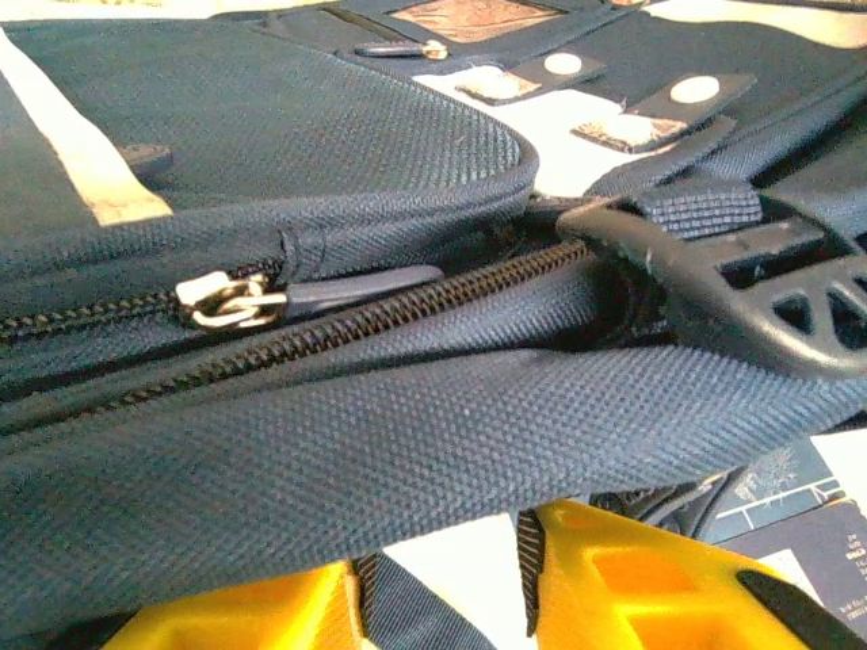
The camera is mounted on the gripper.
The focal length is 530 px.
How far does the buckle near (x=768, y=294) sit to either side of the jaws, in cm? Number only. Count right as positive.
4.3
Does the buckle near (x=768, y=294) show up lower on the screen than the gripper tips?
no
